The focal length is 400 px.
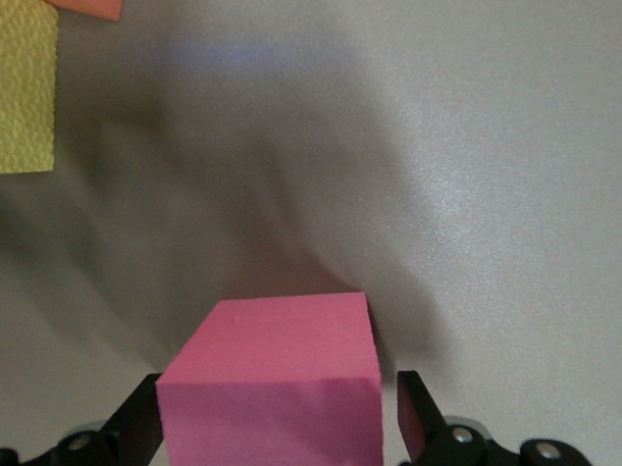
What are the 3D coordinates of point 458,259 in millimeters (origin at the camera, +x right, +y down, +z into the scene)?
(55, 10, 147)

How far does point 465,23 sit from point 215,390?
0.137m

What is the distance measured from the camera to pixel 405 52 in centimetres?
13.5

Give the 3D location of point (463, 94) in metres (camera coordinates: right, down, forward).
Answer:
(0.053, -0.048, 0.136)

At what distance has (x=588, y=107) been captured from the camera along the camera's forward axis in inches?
5.24

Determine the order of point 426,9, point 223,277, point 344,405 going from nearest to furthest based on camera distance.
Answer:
point 344,405 < point 426,9 < point 223,277

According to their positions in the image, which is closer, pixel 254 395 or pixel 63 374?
pixel 254 395

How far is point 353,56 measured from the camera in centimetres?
13.6

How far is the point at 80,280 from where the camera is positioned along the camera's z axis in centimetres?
16.2

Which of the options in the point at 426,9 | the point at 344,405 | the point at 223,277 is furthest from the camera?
the point at 223,277

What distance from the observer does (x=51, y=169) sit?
15.4 cm

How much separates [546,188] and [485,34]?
0.187 ft

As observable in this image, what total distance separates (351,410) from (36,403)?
0.158 meters

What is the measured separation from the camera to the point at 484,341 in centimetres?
15.2

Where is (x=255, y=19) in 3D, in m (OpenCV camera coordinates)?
(-0.019, -0.074, 0.137)

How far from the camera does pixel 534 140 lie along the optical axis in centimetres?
13.7

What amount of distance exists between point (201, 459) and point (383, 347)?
0.080 m

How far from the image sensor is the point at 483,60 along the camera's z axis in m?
0.133

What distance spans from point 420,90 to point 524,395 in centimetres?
12.5

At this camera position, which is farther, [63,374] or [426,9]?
[63,374]

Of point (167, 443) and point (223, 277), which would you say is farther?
point (223, 277)

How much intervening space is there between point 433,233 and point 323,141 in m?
0.053

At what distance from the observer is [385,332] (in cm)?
15.5
